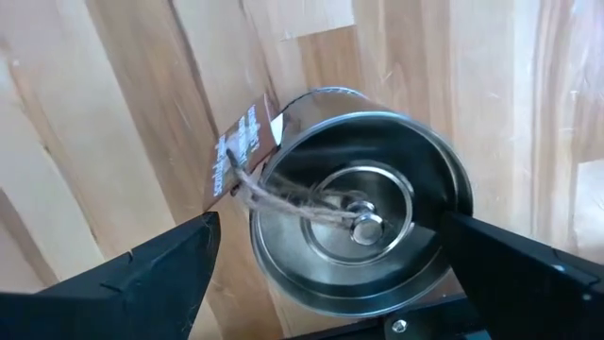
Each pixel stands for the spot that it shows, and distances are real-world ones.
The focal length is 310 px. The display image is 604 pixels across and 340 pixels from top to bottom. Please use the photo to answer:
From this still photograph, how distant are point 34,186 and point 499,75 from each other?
0.923ft

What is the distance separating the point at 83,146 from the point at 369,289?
173mm

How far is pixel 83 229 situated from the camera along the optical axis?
0.624ft

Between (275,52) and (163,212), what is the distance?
119 millimetres

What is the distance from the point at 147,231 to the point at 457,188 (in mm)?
181

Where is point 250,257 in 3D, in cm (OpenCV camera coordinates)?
(-3.8, 5.8, 20.5)

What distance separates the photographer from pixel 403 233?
4.25 inches

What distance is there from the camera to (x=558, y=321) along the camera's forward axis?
0.06 m

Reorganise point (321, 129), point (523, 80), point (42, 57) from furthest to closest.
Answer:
point (523, 80) → point (42, 57) → point (321, 129)

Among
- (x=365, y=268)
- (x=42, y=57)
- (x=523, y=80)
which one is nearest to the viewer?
(x=365, y=268)

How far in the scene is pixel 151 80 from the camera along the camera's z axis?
0.17m

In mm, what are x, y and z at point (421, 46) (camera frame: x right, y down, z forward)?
(63, -68, 169)

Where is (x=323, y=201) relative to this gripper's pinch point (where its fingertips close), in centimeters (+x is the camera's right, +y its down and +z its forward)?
(-0.6, -0.9, -1.1)

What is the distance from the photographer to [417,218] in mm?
106

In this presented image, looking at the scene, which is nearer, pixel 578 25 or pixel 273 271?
pixel 273 271

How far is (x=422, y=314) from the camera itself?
20.0cm

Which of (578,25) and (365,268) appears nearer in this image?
(365,268)

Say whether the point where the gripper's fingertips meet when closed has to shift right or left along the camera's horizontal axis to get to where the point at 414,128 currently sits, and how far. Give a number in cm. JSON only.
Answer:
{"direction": "right", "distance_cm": 2.2}

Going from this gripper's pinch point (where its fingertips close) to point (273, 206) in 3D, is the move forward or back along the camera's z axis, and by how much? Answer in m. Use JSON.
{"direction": "back", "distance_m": 0.018}

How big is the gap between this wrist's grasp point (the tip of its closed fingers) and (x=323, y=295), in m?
0.03

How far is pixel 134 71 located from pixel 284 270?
0.439 feet

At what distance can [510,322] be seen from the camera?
0.252ft

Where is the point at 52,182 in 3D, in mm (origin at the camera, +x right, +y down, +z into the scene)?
(-151, 7, 179)

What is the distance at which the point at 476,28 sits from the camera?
0.17 metres

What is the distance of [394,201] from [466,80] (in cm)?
11.6

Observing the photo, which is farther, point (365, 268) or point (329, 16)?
point (329, 16)

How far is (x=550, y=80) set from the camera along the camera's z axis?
0.18 meters
